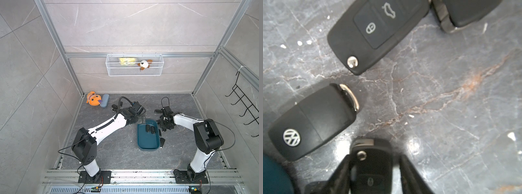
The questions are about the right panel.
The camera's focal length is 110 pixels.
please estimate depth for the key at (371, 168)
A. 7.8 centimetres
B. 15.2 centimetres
A.
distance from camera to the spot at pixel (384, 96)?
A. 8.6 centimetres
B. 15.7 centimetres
A.
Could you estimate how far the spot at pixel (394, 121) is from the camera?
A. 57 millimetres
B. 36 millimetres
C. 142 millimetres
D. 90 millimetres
D.
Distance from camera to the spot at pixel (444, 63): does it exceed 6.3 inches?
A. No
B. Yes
A.
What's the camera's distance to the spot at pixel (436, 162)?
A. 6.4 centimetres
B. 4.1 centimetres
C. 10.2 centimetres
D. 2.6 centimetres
C.
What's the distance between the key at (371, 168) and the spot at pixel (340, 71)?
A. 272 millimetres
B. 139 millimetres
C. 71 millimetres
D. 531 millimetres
C.
